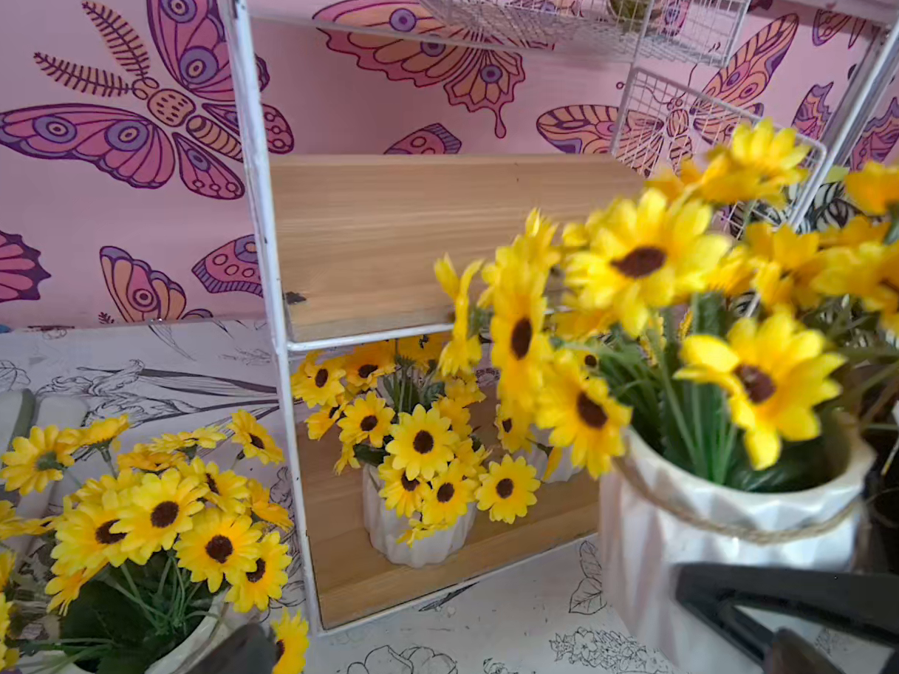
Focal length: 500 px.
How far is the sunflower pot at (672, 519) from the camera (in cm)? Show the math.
Real size ≈ 8.1 cm
Edges: (601, 554), (853, 549)
Apparent size = √((853 − 601)² + (554 − 549)²) = 252 px
Distance = focal length × real size / apparent size = 500 × 8.1 / 252 = 16.1 cm
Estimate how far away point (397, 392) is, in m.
0.333
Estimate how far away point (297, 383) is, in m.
0.312
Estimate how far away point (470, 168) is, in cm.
36.6
